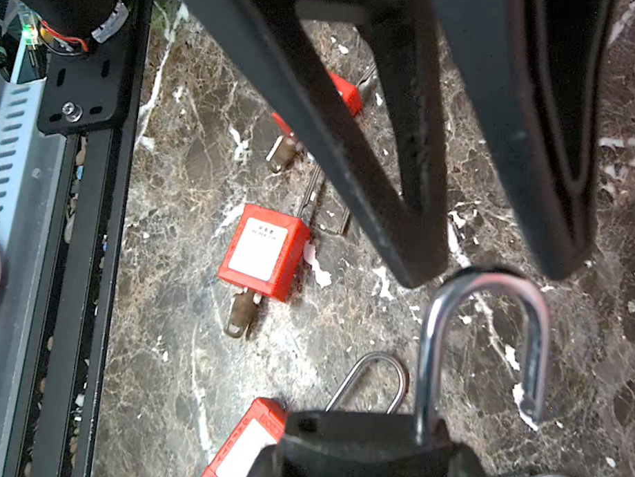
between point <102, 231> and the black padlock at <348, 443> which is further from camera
point <102, 231>
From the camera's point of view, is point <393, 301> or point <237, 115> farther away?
point <237, 115>
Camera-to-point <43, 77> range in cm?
~40.1 cm
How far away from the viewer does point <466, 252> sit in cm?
~26.3 cm
